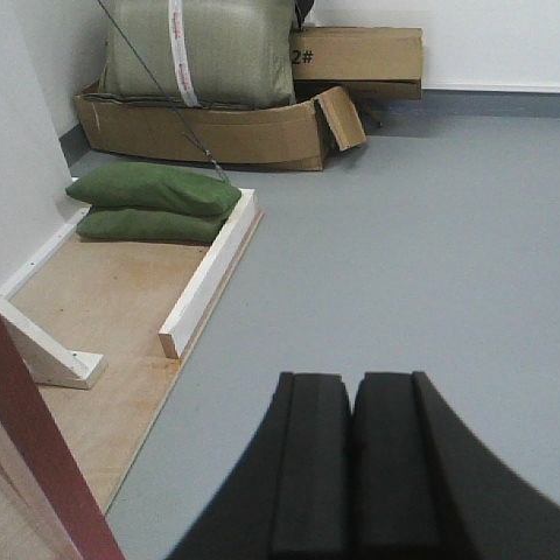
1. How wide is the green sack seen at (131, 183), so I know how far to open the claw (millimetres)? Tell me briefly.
The estimated width of the green sack seen at (131, 183) is 132 millimetres.
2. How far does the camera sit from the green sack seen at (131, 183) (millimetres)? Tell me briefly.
The green sack seen at (131, 183) has a depth from the camera of 1663 millimetres.
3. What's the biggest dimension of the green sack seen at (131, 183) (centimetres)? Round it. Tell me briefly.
Along its longest axis, the green sack seen at (131, 183) measures 47 centimetres.
